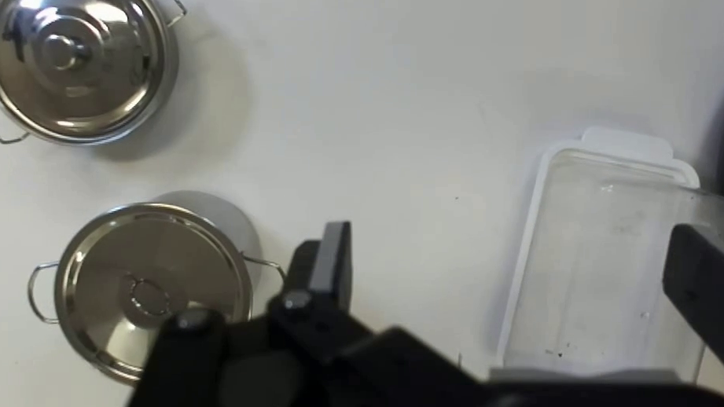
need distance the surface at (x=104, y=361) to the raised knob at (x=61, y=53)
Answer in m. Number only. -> 0.158
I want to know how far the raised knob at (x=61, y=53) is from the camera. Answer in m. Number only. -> 0.299
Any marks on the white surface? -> Yes, it has a few tiny dark specks on an otherwise plain finish.
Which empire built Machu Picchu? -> The Inca Empire
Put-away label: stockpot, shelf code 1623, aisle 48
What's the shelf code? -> 1623
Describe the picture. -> Two lidded metal pots and a clear, white-rimmed container sit on a white surface, with black gripper parts in the foreground.
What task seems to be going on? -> A gripper seems to be handling kitchenware on a white surface, though the exact task isn't clear.
